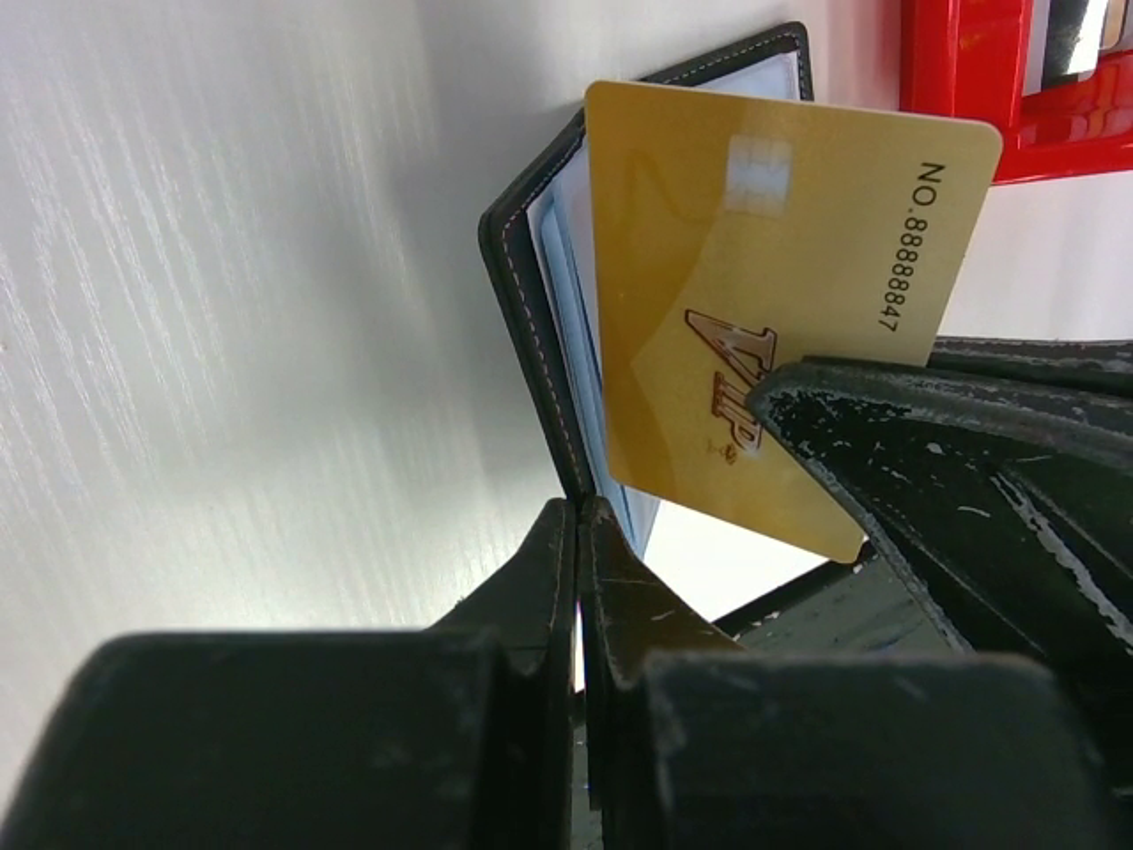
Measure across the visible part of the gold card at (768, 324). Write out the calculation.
True span ≈ 5.3 cm
Endpoints: (599, 305), (931, 344)
Apparent span = sqrt((931 - 599)^2 + (344 - 305)^2) = 334 px
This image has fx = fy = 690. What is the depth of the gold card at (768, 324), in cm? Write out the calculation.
Depth = focal length * true span / apparent span = 690 * 5.3 / 334 = 10.9 cm
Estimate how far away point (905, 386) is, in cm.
9.7
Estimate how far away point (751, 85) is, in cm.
19.2
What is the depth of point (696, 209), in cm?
10.2
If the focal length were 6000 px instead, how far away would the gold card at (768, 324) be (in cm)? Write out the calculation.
Depth = focal length * true span / apparent span = 6000 * 5.3 / 334 = 95.2 cm
